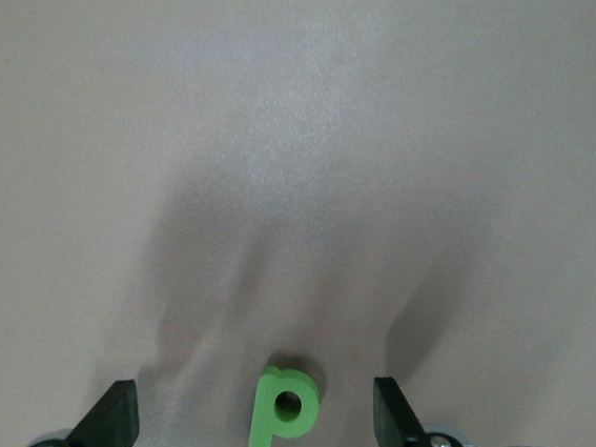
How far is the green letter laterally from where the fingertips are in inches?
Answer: right 0.3 inches
